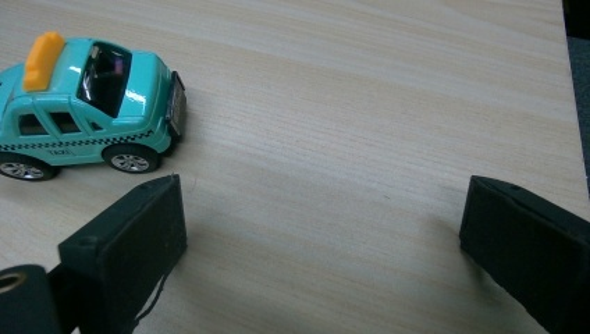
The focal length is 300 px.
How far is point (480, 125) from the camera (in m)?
0.12
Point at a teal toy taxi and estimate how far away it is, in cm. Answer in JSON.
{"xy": [86, 105], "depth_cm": 8.6}
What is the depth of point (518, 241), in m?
0.07
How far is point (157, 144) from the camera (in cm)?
10.0
